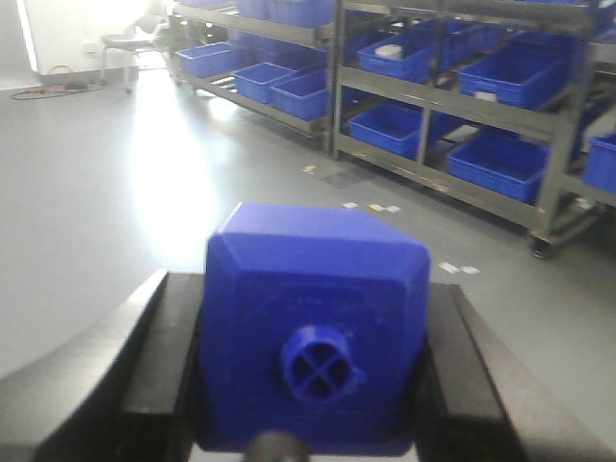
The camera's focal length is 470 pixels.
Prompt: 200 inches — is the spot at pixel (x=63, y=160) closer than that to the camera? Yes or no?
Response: Yes.

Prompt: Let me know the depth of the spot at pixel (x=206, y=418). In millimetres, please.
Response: 91

